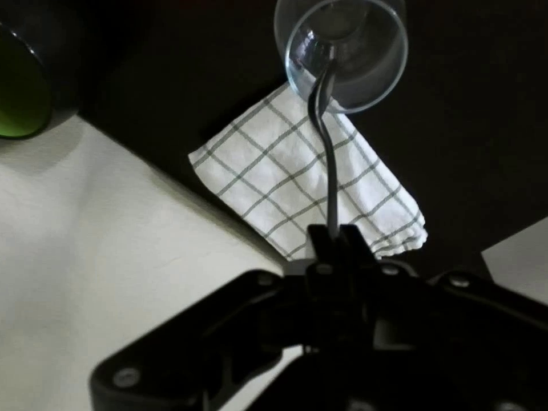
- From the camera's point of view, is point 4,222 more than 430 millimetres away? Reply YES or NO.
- NO
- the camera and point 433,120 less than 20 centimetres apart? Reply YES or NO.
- NO
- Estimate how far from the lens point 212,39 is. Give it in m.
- 0.348 metres
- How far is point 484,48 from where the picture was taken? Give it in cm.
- 34.1 centimetres
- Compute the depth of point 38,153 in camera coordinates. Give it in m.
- 0.343 metres
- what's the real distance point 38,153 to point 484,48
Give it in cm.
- 37.3 centimetres
